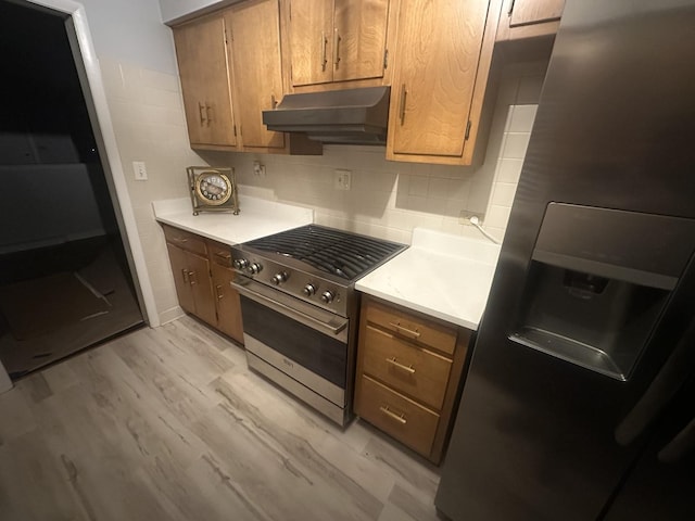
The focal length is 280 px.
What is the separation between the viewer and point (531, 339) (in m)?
0.76

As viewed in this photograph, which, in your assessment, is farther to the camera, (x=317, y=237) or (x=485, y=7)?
(x=317, y=237)

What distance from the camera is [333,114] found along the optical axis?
3.69 feet

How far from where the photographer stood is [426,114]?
1082 millimetres

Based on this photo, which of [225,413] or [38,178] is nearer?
[225,413]

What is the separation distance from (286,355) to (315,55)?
1486 millimetres

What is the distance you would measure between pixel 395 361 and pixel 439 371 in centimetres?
18

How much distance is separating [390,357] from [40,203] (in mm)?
5006

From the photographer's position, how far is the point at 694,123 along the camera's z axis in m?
0.49

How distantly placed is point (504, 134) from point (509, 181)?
21 centimetres

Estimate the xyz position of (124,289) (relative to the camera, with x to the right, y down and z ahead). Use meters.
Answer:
(-2.18, 0.28, 2.70)

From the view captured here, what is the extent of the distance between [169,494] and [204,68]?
2274mm

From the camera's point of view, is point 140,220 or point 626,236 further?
point 140,220

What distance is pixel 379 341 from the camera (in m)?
1.20

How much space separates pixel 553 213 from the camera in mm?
635

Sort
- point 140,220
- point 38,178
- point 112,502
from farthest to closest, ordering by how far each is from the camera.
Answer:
1. point 38,178
2. point 140,220
3. point 112,502

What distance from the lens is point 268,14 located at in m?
1.38

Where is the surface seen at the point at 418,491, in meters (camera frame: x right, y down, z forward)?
(0.32, 1.03, 1.23)

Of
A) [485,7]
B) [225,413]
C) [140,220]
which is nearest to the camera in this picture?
[485,7]

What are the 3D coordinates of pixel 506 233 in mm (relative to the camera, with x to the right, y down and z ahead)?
(407, -68, 708)

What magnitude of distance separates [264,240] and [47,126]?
4.47 meters

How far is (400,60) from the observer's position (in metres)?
1.08

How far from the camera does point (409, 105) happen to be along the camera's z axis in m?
1.11
